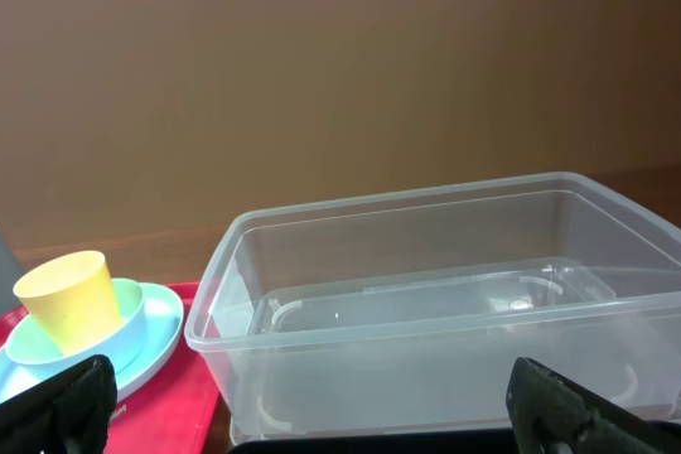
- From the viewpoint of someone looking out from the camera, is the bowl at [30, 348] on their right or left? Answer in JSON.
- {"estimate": "left"}
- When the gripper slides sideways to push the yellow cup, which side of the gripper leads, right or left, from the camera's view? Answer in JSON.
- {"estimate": "left"}
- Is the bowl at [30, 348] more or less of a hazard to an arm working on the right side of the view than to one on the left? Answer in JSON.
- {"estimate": "less"}
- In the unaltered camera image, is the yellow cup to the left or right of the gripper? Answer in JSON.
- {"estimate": "left"}
